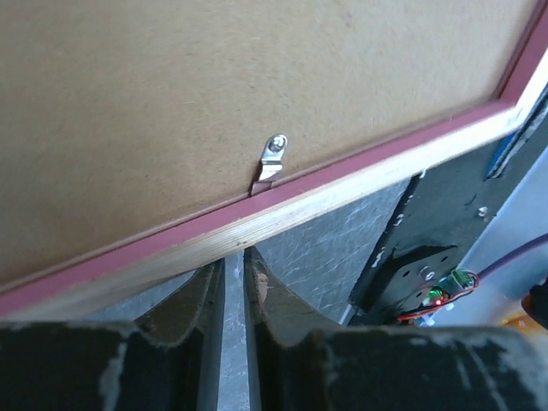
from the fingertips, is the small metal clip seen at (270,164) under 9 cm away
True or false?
True.
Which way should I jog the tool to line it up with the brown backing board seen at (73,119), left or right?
Hmm, left.
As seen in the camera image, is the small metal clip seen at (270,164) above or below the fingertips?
In the camera image, the small metal clip seen at (270,164) is above the fingertips.
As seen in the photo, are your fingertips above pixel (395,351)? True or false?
True.
